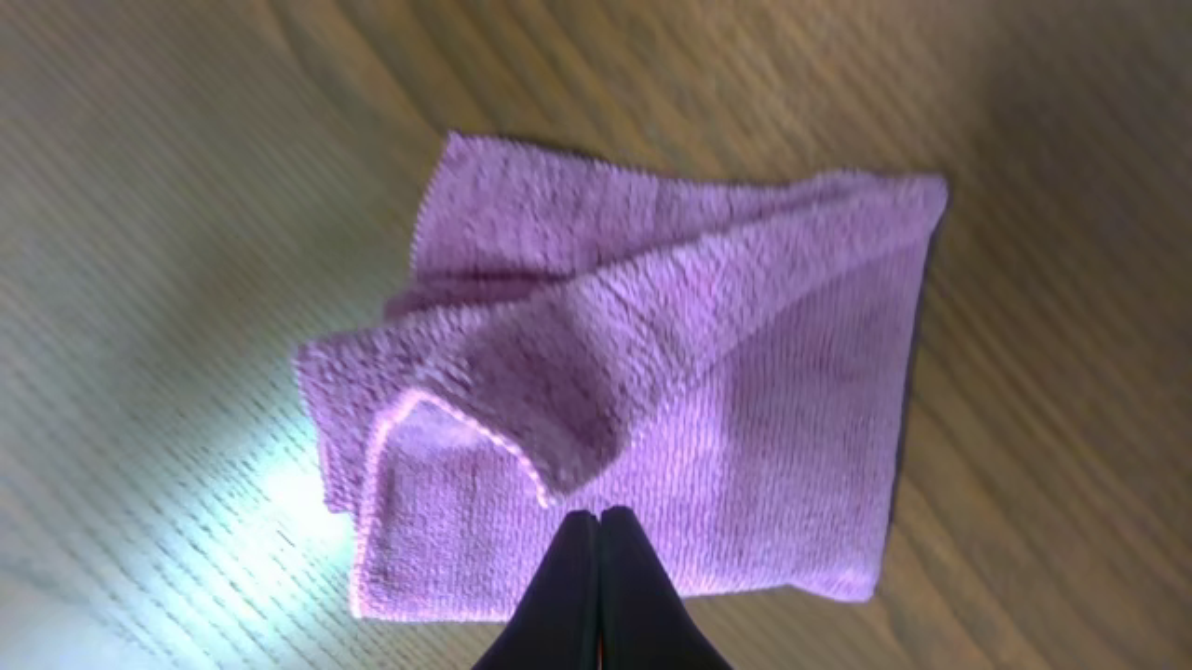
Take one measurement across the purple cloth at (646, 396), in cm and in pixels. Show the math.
Actual size ≈ 18.3 cm
Endpoints: (296, 366), (901, 418)
Apparent size = √((901 - 296)² + (418 - 366)²) = 607 px
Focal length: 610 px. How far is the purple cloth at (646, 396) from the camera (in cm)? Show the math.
Depth = focal length × actual size / apparent size = 610 × 18.3 / 607 = 18.4 cm
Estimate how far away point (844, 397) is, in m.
0.184
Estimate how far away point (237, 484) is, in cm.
19.7
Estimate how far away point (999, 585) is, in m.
0.197
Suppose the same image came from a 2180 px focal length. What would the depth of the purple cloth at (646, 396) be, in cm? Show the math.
Depth = focal length × actual size / apparent size = 2180 × 18.3 / 607 = 65.7 cm
